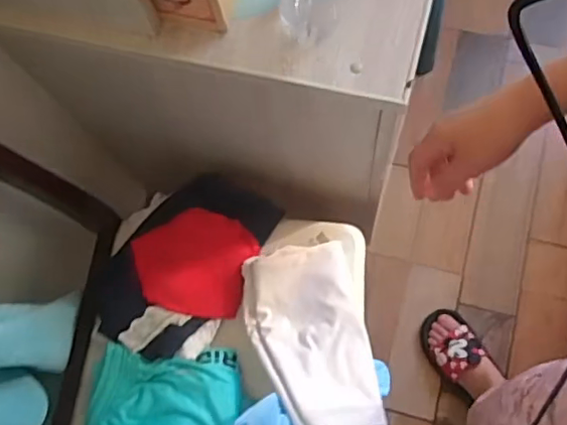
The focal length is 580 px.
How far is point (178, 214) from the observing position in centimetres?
83.2

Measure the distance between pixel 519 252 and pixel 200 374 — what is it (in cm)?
77.1

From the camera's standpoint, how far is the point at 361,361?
31.30 inches

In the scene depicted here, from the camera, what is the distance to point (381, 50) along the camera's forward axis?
22.08 inches

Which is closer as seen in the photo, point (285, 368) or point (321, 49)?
point (321, 49)

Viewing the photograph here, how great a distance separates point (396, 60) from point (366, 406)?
1.462ft

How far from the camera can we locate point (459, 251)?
1.249 metres

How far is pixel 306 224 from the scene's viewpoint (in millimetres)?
869

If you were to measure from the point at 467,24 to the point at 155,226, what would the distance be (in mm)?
938

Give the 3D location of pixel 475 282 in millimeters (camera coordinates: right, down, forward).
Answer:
(409, 149, 1233)

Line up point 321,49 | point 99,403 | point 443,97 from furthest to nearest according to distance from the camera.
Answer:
point 443,97, point 99,403, point 321,49

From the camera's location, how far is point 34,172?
27.97 inches

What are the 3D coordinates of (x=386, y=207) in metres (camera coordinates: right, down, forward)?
(0.224, -0.010, 1.267)

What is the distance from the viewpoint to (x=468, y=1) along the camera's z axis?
1375mm

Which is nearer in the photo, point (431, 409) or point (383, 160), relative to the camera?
point (383, 160)

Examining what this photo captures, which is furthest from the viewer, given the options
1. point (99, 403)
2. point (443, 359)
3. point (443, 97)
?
point (443, 97)

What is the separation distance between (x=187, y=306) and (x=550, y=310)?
818 millimetres

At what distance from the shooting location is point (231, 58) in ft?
1.872

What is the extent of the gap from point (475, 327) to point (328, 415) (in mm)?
595

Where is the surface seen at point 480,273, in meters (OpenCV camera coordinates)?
(0.421, 0.130, 1.235)

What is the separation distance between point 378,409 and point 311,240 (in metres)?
0.253

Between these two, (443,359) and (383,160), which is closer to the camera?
(383,160)

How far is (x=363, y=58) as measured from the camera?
1.834 feet
